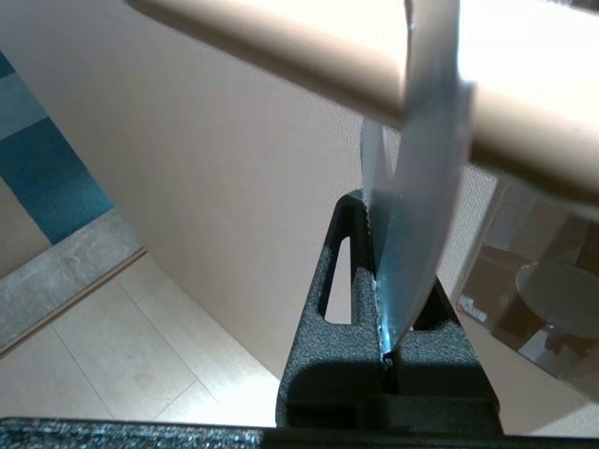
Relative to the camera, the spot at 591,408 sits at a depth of 18 cm.
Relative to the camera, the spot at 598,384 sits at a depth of 15 cm.
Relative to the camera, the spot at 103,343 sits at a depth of 115 cm.
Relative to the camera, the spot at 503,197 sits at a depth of 12 cm.
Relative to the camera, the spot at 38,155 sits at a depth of 173 cm.
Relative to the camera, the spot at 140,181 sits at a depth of 59 cm.
